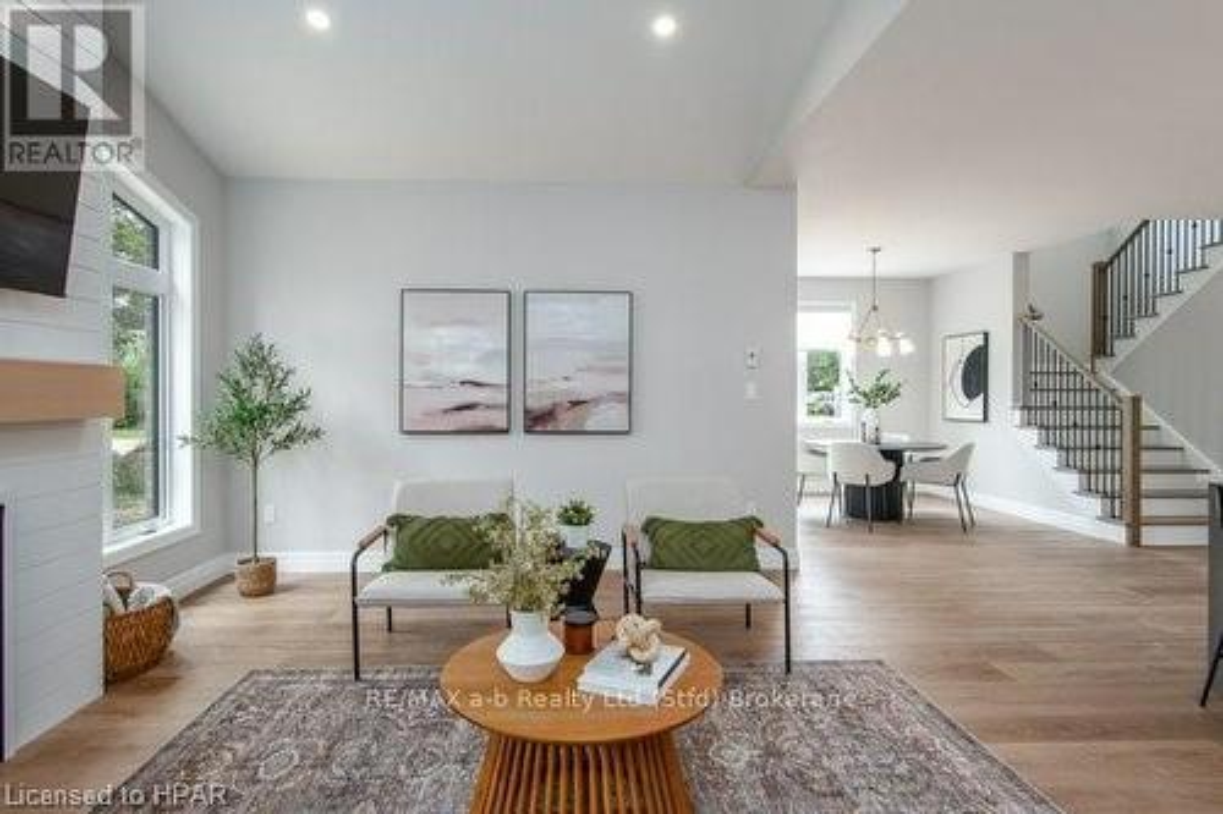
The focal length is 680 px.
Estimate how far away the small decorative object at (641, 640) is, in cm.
198.4
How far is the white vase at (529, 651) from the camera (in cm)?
192.4
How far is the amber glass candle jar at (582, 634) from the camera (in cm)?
214.3
